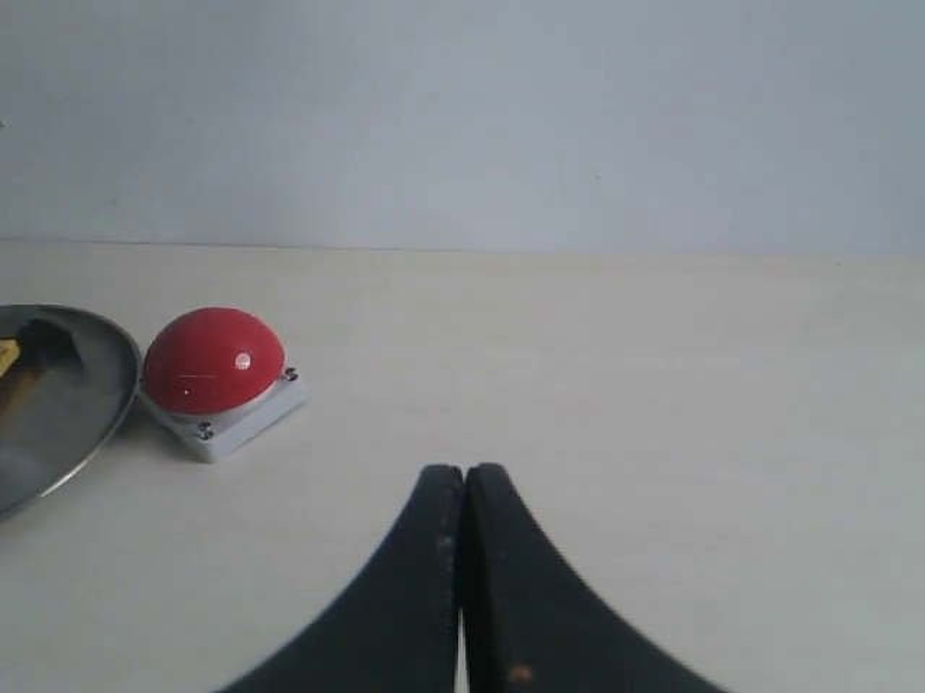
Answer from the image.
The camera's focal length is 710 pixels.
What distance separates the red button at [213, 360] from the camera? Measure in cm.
About 46.0 centimeters from the camera.
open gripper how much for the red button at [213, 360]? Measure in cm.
Around 8.9 centimeters, I'd say.
